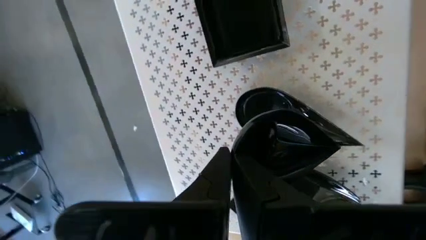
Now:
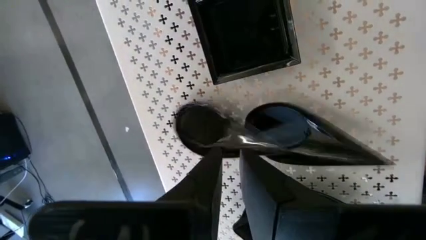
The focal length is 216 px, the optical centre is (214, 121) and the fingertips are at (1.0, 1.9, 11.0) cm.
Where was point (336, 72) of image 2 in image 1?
[323, 56]
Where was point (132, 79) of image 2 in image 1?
[142, 65]
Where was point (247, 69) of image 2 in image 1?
[243, 53]
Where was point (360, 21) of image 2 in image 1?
[343, 9]
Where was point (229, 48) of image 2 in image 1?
[228, 34]
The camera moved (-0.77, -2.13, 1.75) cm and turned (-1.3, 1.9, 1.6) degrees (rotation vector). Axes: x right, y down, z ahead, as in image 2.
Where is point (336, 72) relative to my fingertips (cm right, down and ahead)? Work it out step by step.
Same point in image 1: (323, 56)
Lens distortion: small
With the camera's turn undone = (323, 56) rotated by (1.3, -1.9, -1.6) degrees = (313, 49)
Parallax in x = 313 − 336 = -23 px
Pixels from centre = 313 − 214 = 99 px
Depth = (focal length × move right − pixels from centre × move ahead) ÷ parallax = (216 × (-0.77) − 99 × 1.75) ÷ (-23) = (-166.32 − 173.25) ÷ (-23) = -339.57 ÷ (-23) = 14.8 cm
Right of the camera = (x − centre x) × depth ÷ focal length = (336 − 214) × 14.8 ÷ 216 = 8.4 cm
Down from the camera = (y − centre y) × depth ÷ focal length = (72 − 121) × 14.8 ÷ 216 = -3.4 cm
From the fingertips = (right, down, depth) − fingertips = (8.4, -3.4, 14.8) − (1.0, 1.9, 11.0) = (7.4, -5.3, 3.8) cm
Would the fingertips close on that exact spot? no
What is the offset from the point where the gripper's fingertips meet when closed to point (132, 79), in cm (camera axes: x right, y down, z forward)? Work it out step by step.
Same point in image 1: (142, 65)
Lens distortion: small
With the camera's turn undone = (142, 65) rotated by (1.3, -1.9, -1.6) degrees = (132, 61)
Parallax in y = 61 − 79 = -18 px
Pixels from centre = 61 − 121 = -60 px
Depth = (focal length × move down − pixels from centre × move ahead) ÷ parallax = (216 × (-2.13) − (-60) × 1.75) ÷ (-18) = (-460.08 − (-105)) ÷ (-18) = -355.08 ÷ (-18) = 19.7 cm
Right of the camera = (x − centre x) × depth ÷ focal length = (132 − 214) × 19.7 ÷ 216 = -7.5 cm
Down from the camera = (y − centre y) × depth ÷ focal length = (79 − 121) × 19.7 ÷ 216 = -3.8 cm
From the fingertips = (right, down, depth) − fingertips = (-7.5, -3.8, 19.7) − (1.0, 1.9, 11.0) = (-8.5, -5.7, 8.7) cm
Would the fingertips close on that exact spot? no
